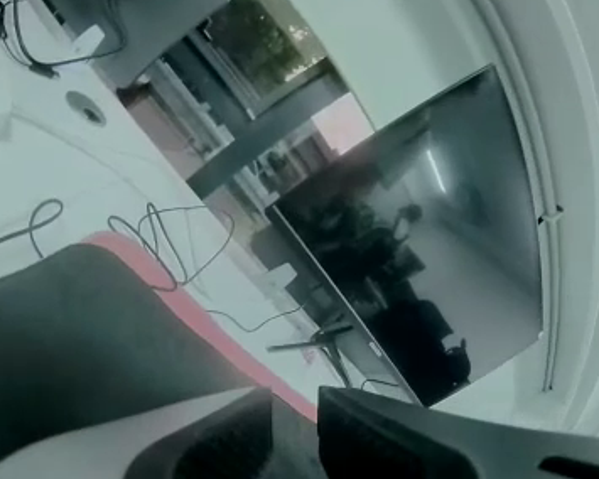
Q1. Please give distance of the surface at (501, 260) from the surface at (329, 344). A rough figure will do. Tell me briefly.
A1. Around 14 inches, point to point.

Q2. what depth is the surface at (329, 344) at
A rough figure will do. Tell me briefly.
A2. 20 inches or so.

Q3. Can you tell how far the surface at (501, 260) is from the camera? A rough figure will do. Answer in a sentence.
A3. Its depth is about 15 inches.

